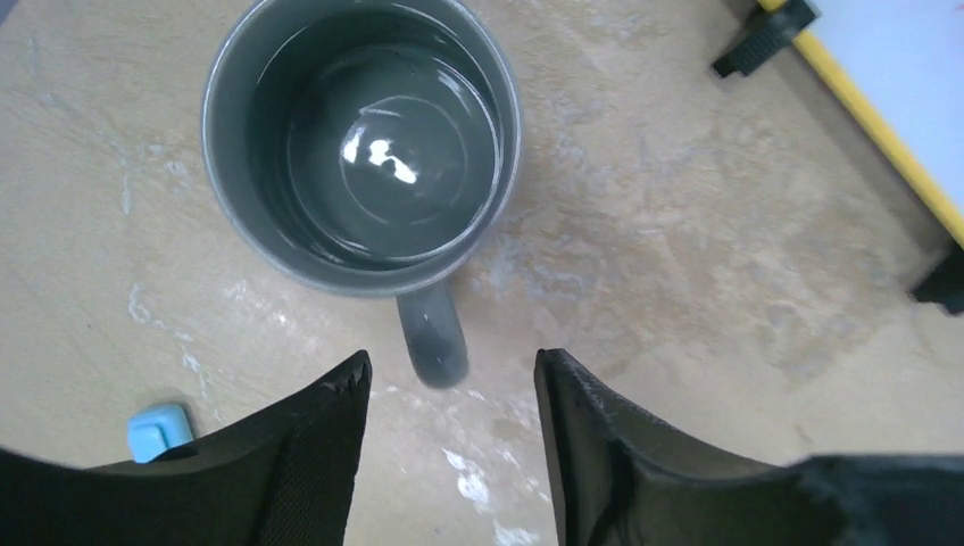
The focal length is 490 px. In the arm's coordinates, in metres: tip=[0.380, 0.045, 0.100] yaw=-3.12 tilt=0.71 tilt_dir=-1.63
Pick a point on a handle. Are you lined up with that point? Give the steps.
Handle: at (426, 307)
Spot straight below the gripper: (462, 349)
Offset right in the picture ≈ -0.011 m
Offset up in the picture ≈ 0.014 m
Picture right, in the arm's axes = (cos(yaw), sin(yaw)) = (cos(-3.12), sin(-3.12)) = (-1.000, -0.022)
Picture up, in the arm's axes = (-sin(yaw), cos(yaw)) = (0.022, -1.000)
Move = offset right × picture right + offset up × picture up = -0.011 × (-1.000, -0.022) + 0.014 × (0.022, -1.000) = (0.011, -0.014) m
Target = tip + move = (0.380, 0.045) + (0.011, -0.014) = (0.391, 0.031) m
Length of the move = √(0.011² + (-0.014)²) = 0.018 m
Lined up (within 0.02 m)? 0.018 < 0.02, so yes
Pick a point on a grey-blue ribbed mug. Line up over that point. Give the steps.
Grey-blue ribbed mug: at (363, 116)
Spot straight below the gripper: (462, 349)
Offset right in the picture ≈ -0.040 m
Offset up in the picture ≈ 0.085 m
Picture right, in the arm's axes = (cos(yaw), sin(yaw)) = (cos(-3.12), sin(-3.12)) = (-1.000, -0.022)
Picture up, in the arm's axes = (-sin(yaw), cos(yaw)) = (0.022, -1.000)
Move = offset right × picture right + offset up × picture up = -0.040 × (-1.000, -0.022) + 0.085 × (0.022, -1.000) = (0.042, -0.084) m
Target = tip + move = (0.380, 0.045) + (0.042, -0.084) = (0.422, -0.039) m
Length of the move = √(0.042² + (-0.084)²) = 0.094 m
Lined up already (within 0.02 m)? 0.094 ≥ 0.02, so no
